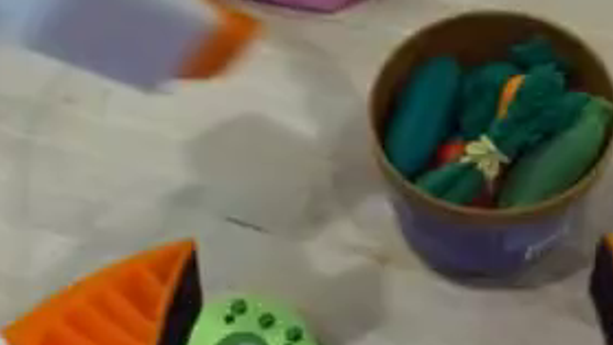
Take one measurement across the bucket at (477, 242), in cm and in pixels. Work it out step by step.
Real size ≈ 14.9 cm
Edge pixels: (457, 15), (542, 253)
Size in pixels = √((542 − 457)² + (253 − 15)²) = 253 px
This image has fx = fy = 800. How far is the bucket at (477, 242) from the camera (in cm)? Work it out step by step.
Depth = focal length × real size / size in pixels = 800 × 14.9 / 253 = 47.1 cm
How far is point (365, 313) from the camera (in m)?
0.492
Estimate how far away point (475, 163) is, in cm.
44.3
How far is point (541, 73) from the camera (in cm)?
45.9
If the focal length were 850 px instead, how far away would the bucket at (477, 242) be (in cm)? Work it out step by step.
Depth = focal length × real size / size in pixels = 850 × 14.9 / 253 = 50.1 cm
